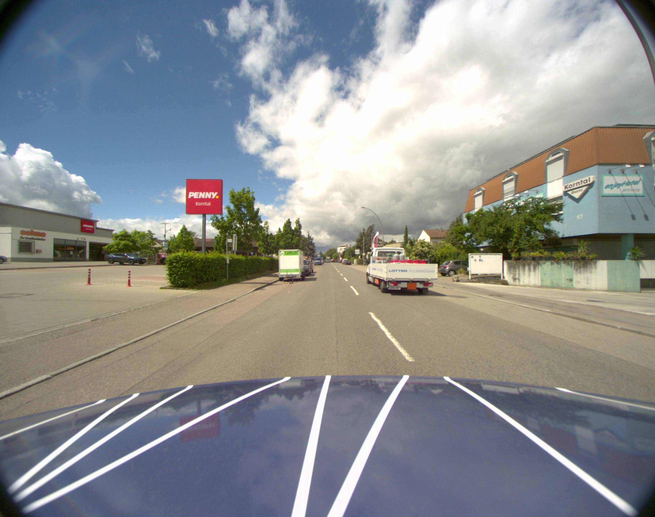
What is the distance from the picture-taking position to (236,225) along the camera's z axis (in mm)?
19470

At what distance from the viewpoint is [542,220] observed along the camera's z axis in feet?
55.7

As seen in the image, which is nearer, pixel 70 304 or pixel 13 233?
pixel 70 304

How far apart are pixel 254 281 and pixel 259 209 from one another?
640 centimetres

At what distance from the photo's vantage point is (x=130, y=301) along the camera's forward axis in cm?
867

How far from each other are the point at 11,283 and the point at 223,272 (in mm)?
9750

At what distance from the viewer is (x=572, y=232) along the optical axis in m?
17.6

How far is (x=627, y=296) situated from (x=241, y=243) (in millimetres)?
27019

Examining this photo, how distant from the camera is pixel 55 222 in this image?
115ft

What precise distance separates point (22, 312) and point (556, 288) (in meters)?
26.4

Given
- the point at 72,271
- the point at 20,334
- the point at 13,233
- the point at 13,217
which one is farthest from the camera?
the point at 13,217

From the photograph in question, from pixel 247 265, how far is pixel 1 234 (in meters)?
32.6

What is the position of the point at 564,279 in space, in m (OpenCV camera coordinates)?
(16.48, 1.28, 16.06)

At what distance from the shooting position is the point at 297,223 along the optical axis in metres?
50.7

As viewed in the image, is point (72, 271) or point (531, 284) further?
point (72, 271)

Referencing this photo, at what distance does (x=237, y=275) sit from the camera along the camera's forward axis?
55.3ft

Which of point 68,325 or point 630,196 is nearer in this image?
point 68,325

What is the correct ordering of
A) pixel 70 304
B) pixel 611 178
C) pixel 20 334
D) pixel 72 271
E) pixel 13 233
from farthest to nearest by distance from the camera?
1. pixel 13 233
2. pixel 72 271
3. pixel 611 178
4. pixel 70 304
5. pixel 20 334

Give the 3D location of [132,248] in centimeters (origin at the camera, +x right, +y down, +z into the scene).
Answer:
(-2342, -157, 2748)

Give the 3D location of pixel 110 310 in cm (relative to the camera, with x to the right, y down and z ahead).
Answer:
(-692, 155, 728)

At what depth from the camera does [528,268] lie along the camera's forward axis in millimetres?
16100

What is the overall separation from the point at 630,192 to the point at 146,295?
30095 mm

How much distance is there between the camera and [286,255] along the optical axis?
54.5 feet
